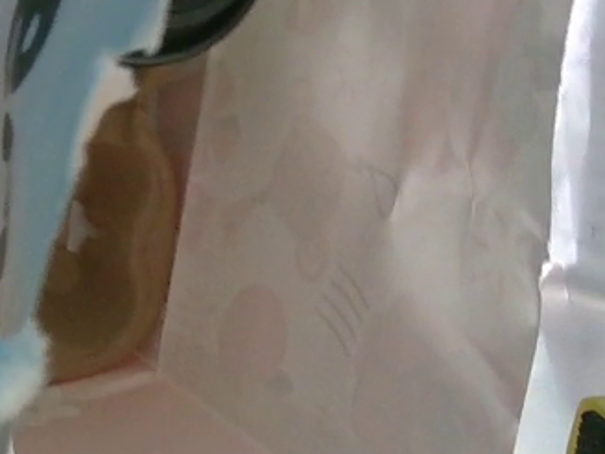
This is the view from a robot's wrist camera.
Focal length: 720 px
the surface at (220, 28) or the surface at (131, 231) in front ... the surface at (220, 28)
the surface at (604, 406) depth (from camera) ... 8.9 cm
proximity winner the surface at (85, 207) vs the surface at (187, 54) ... the surface at (187, 54)
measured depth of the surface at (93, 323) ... 30.0 cm
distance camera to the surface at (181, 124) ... 28.5 cm
